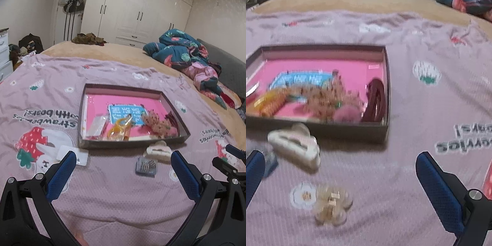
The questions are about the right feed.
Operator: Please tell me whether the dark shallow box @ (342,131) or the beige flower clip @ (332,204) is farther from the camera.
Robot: The dark shallow box
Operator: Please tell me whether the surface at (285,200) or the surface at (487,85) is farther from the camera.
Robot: The surface at (487,85)
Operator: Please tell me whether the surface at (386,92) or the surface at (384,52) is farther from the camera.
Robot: The surface at (384,52)
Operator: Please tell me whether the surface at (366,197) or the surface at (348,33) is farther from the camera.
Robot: The surface at (348,33)
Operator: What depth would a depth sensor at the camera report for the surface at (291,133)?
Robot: 0.241 meters
